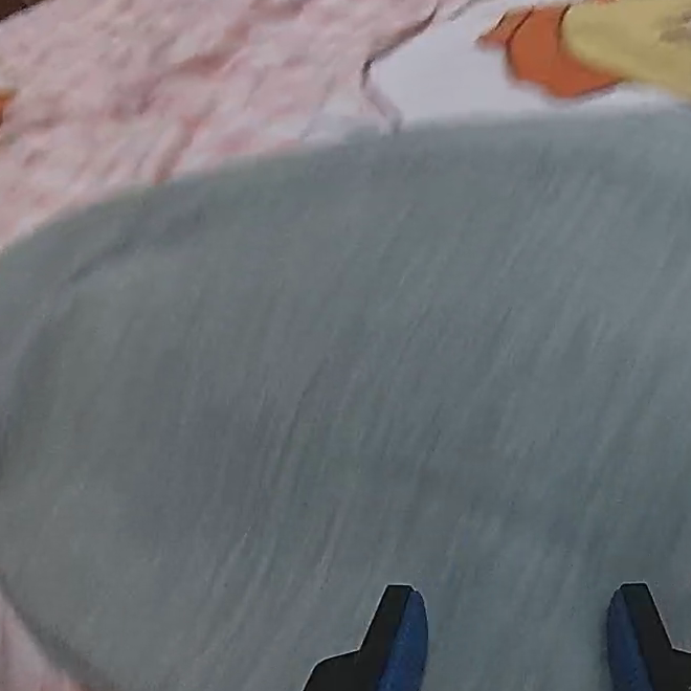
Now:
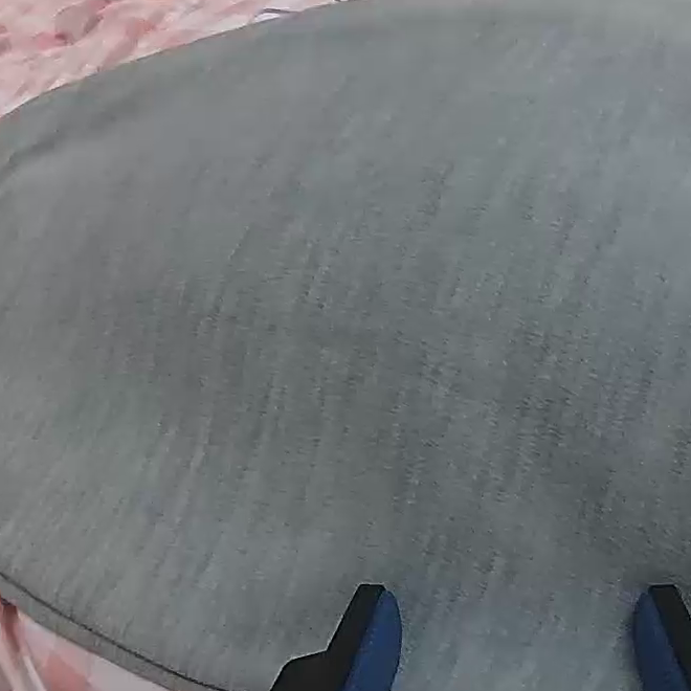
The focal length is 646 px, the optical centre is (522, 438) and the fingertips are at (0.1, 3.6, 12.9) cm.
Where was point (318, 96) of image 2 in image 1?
[380, 233]
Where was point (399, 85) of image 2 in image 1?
[457, 224]
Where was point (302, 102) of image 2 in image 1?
[364, 236]
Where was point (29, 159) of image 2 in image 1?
[98, 264]
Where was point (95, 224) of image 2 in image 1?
[169, 341]
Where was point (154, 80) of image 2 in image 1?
[217, 198]
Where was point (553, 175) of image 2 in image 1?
[603, 323]
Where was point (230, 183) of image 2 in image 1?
[302, 313]
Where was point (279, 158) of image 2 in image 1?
[346, 292]
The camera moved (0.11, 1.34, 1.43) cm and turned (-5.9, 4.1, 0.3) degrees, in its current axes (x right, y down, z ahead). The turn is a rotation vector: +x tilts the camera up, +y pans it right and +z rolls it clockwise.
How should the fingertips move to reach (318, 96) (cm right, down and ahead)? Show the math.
Match in image 1: (380, 233)
Lens distortion: too large to triangulate
Depth: about 13.8 cm
Right of the camera: about -5.0 cm
Down from the camera: about -8.4 cm
Offset = (right, down, depth) - fingertips = (-5.0, -8.4, 13.8) - (0.1, 3.6, 12.9) = (-5.1, -12.0, 0.9) cm
Between the fingers? no
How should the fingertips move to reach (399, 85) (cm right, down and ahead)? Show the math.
Match in image 1: (457, 224)
Lens distortion: too large to triangulate
Depth: about 13.5 cm
Right of the camera: about -2.9 cm
Down from the camera: about -8.4 cm
Offset = (right, down, depth) - fingertips = (-2.9, -8.4, 13.5) - (0.1, 3.6, 12.9) = (-3.0, -12.0, 0.6) cm
Between the fingers? no
